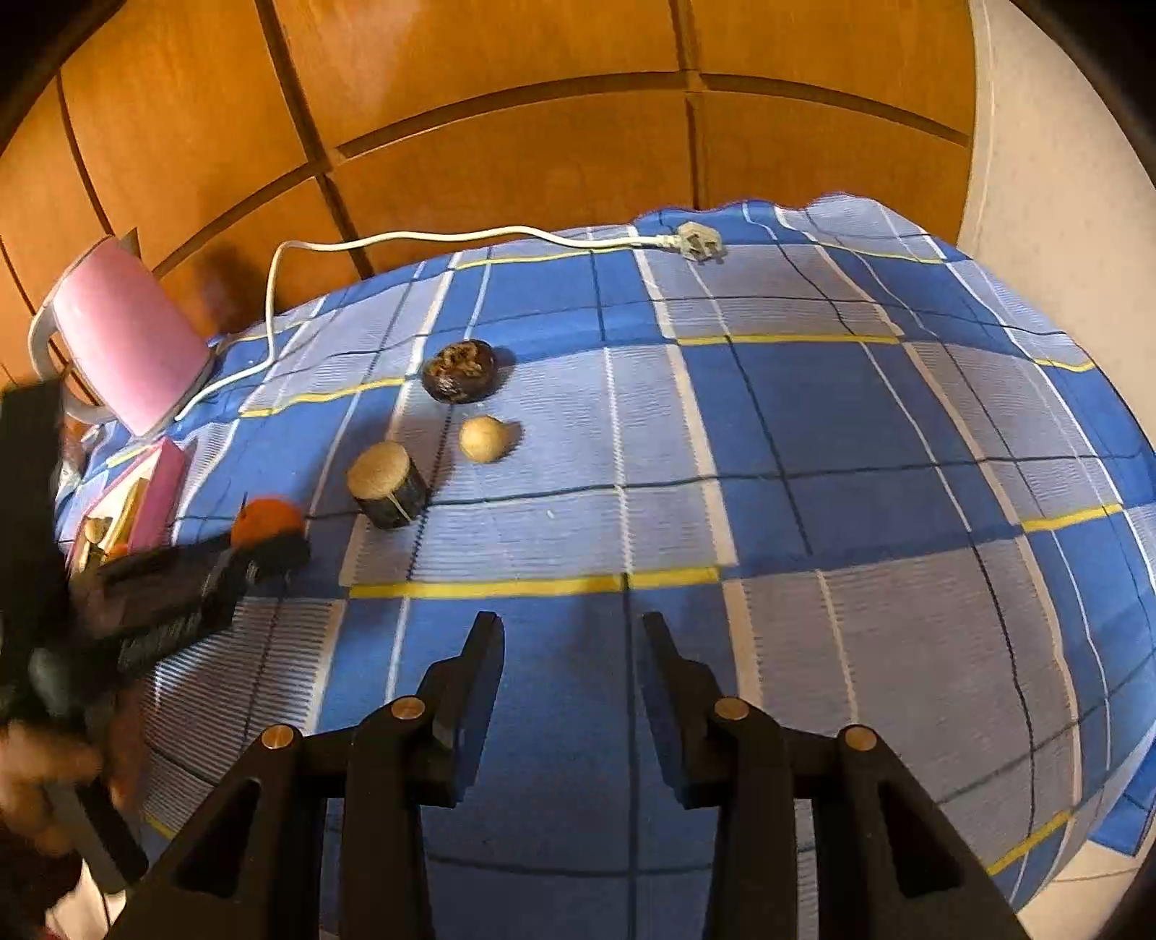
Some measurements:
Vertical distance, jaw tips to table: 3.2 cm
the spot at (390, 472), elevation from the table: 2.2 cm
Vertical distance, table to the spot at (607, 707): 0.0 cm
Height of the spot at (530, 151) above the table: 9.3 cm
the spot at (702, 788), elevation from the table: 7.5 cm
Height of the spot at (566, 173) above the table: 6.2 cm
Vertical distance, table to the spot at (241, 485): 0.0 cm
